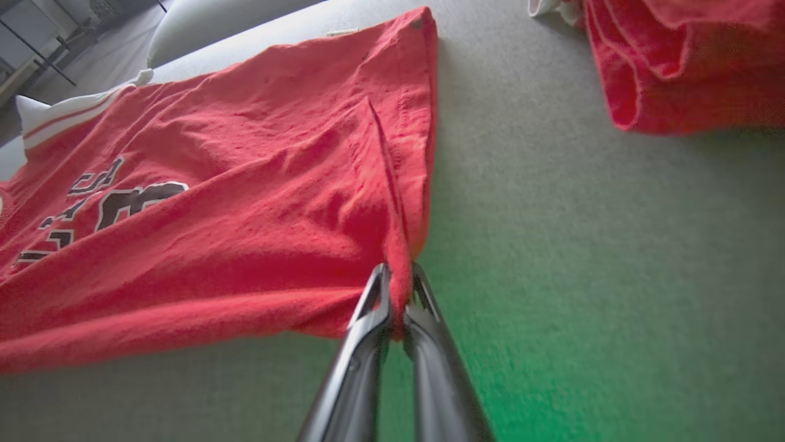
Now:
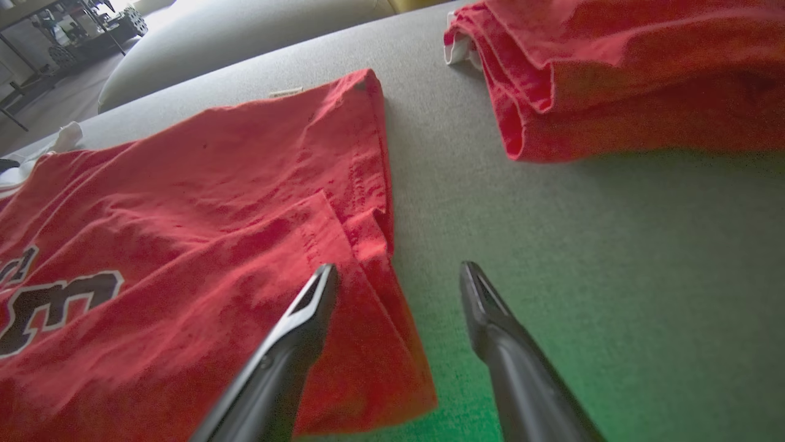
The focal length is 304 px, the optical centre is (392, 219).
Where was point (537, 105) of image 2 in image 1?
[659, 70]
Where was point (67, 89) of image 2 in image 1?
[110, 42]
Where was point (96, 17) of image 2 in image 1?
out of view
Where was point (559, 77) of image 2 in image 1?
[695, 39]
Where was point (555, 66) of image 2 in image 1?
[693, 27]
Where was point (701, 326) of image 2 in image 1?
out of view
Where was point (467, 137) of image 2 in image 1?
[557, 101]
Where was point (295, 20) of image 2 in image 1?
out of view
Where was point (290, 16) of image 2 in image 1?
out of view
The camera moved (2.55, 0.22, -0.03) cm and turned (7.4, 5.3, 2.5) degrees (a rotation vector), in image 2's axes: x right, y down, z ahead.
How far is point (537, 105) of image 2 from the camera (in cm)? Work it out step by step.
In image 1: (659, 70)
Lens distortion: too large to triangulate
Depth ≈ 11.8 cm
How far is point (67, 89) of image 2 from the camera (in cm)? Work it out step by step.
In image 1: (110, 42)
Lens distortion: too large to triangulate
Depth ≈ 178.0 cm
